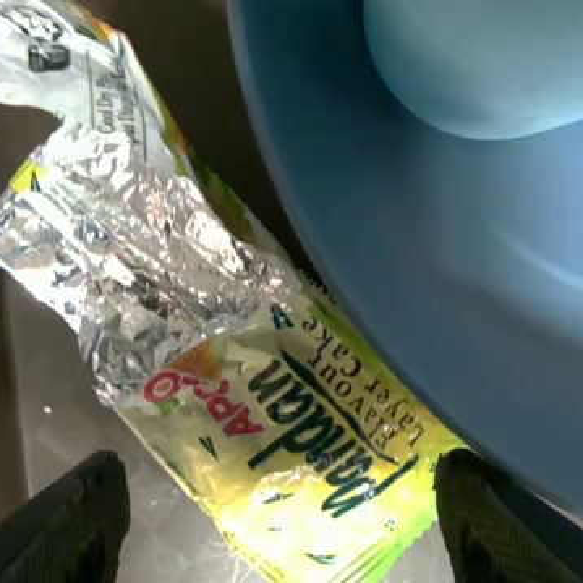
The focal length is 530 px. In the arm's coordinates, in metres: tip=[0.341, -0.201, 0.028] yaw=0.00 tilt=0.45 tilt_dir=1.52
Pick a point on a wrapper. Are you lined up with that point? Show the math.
Wrapper: pixel (243, 379)
Spot straight below the gripper: (271, 446)
Error right in the picture ≈ -0.006 m
Error up in the picture ≈ 0.015 m
Picture right, in the arm's axes = (cos(yaw), sin(yaw)) = (cos(0.00), sin(0.00)) = (1.000, 0.000)
Picture up, in the arm's axes = (-sin(yaw), cos(yaw)) = (0.000, 1.000)
Move = error right · picture right + error up · picture up = -0.006 · (1.000, 0.000) + 0.015 · (0.000, 1.000) = (-0.006, 0.015) m
Target = tip + move = (0.341, -0.201) + (-0.006, 0.015) = (0.335, -0.186) m
Distance to move = √((-0.006)² + 0.015²) = 0.016 m
Lined up (within 0.02 m)? 0.016 < 0.02, so yes
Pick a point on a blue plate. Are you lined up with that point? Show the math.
Blue plate: pixel (556, 264)
Spot straight below the gripper: (271, 446)
Error right in the picture ≈ 0.067 m
Error up in the picture ≈ 0.041 m
Picture right, in the arm's axes = (cos(yaw), sin(yaw)) = (cos(0.00), sin(0.00)) = (1.000, 0.000)
Picture up, in the arm's axes = (-sin(yaw), cos(yaw)) = (0.000, 1.000)
Move = error right · picture right + error up · picture up = 0.067 · (1.000, 0.000) + 0.041 · (0.000, 1.000) = (0.067, 0.041) m
Target = tip + move = (0.341, -0.201) + (0.067, 0.041) = (0.408, -0.160) m
Distance to move = √(0.067² + 0.041²) = 0.079 m
Lined up (within 0.02 m)? 0.079 ≥ 0.02, so no
